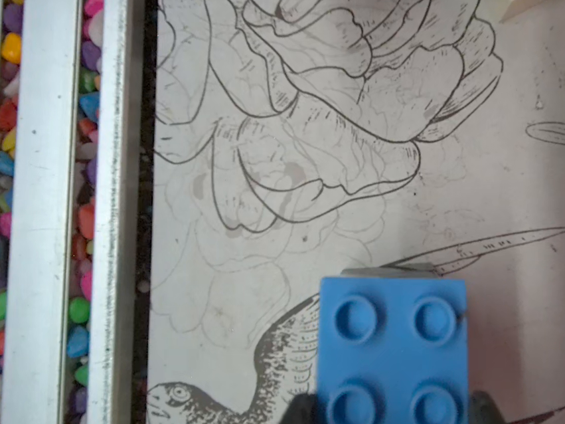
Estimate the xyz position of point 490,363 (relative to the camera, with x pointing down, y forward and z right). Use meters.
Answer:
(0.050, 0.151, 0.074)

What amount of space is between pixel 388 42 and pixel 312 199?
0.201 ft

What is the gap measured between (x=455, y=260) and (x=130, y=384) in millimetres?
122

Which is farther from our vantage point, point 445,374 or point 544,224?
point 544,224

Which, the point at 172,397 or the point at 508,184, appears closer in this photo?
the point at 508,184

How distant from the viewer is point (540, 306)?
0.482 feet

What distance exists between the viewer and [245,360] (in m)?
0.172

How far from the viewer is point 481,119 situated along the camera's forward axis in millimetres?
151

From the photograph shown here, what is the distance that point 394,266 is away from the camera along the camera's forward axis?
15.9cm

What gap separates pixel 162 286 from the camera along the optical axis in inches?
7.04

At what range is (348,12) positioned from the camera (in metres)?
0.162

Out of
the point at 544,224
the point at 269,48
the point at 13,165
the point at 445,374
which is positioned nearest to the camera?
the point at 445,374

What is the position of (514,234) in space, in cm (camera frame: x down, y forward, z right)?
(0.8, 14.9, 8.3)

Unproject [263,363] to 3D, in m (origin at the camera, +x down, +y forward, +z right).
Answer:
(0.049, 0.170, -0.004)

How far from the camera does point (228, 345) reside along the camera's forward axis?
17.3cm

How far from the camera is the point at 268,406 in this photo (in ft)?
0.558

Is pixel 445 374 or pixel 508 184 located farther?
pixel 508 184

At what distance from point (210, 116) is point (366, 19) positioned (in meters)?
0.067

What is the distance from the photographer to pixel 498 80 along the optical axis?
149mm

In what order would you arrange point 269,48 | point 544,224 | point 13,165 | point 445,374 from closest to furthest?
point 445,374, point 544,224, point 269,48, point 13,165

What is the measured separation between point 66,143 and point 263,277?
0.085 metres

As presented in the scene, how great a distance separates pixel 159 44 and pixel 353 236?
0.323 feet

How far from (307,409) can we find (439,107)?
108 mm
